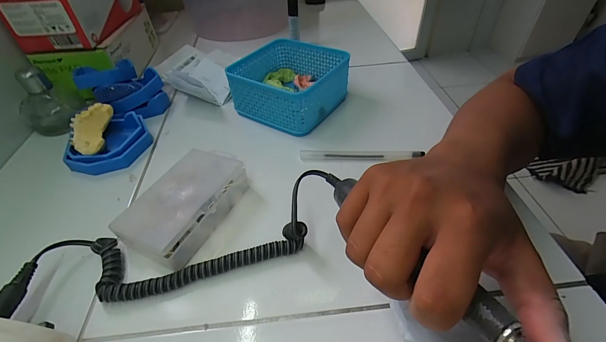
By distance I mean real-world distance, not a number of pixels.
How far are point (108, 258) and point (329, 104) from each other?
305mm

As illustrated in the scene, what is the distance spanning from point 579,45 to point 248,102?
0.343 m

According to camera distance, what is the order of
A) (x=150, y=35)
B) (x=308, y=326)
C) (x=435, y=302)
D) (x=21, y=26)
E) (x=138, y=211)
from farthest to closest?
(x=150, y=35) → (x=21, y=26) → (x=138, y=211) → (x=308, y=326) → (x=435, y=302)

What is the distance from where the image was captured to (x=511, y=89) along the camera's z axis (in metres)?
0.310

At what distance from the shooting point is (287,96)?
1.139 feet

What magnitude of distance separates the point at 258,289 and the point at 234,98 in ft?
0.860

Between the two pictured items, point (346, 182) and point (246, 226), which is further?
point (246, 226)

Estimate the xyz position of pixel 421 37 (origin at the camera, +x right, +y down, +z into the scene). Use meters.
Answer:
(0.859, -0.965, 2.185)

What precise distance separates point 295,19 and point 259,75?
0.167 metres

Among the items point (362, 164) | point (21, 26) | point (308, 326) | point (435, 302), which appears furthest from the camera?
point (21, 26)

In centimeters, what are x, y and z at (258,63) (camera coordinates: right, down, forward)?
(-6.6, -16.0, 44.4)

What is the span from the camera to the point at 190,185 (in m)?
0.285

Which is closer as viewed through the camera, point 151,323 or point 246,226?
point 151,323

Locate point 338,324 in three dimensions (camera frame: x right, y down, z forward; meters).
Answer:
(0.026, 0.117, 0.225)

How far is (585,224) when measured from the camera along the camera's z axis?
915mm

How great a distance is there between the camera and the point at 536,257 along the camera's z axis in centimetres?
15.1

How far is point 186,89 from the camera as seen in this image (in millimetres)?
433

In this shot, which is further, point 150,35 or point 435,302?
point 150,35

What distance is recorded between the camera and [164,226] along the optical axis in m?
0.254

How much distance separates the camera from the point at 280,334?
0.221 m

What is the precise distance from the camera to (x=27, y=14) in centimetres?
37.8

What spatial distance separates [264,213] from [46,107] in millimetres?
353

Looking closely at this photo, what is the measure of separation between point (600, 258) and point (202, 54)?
2.199ft
